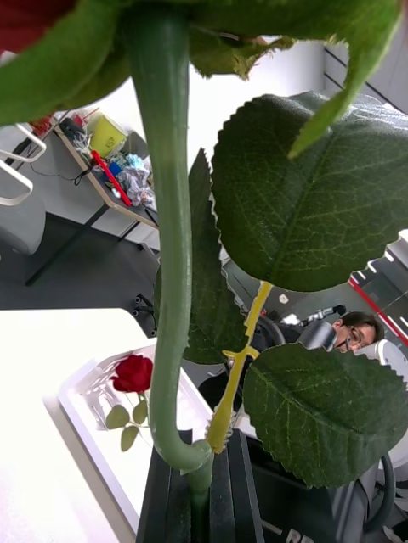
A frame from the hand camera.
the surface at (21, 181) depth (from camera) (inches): 45.4
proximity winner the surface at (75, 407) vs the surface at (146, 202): surface at (75, 407)
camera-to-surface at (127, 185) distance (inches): 84.6
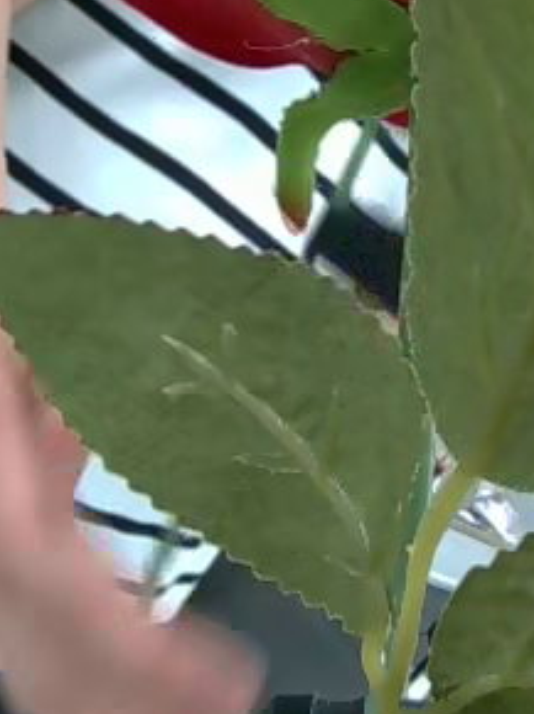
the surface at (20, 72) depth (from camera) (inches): 22.5
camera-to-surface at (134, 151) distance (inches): 23.2
